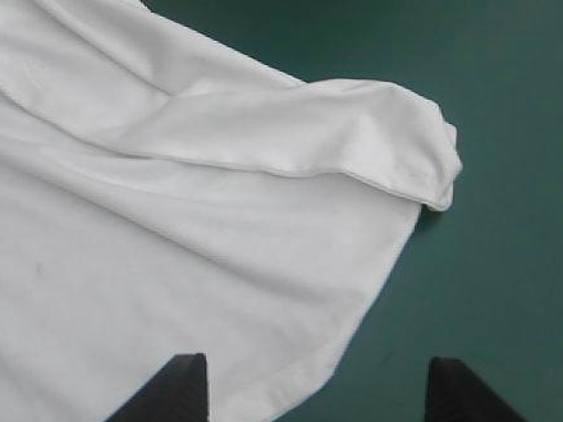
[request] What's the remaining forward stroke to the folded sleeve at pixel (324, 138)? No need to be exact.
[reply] 27 cm in the pointing direction.
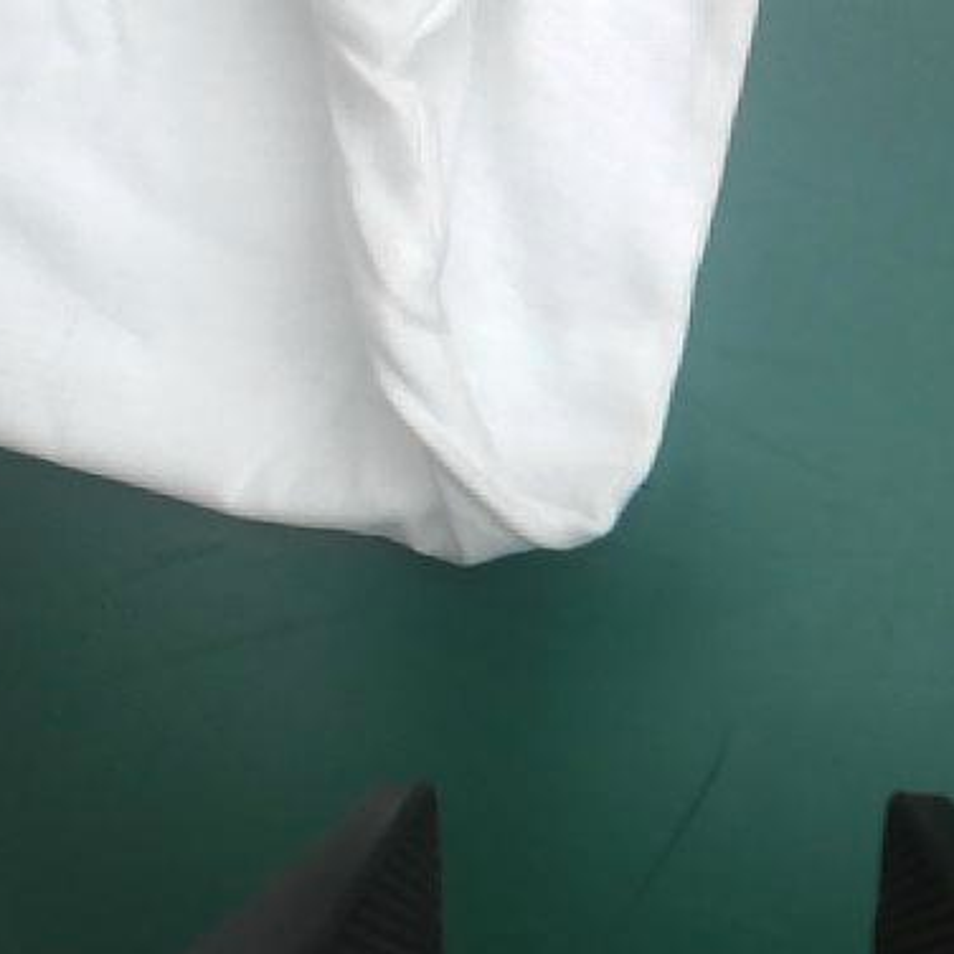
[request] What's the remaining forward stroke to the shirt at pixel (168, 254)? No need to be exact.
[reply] 12 cm in the pointing direction.
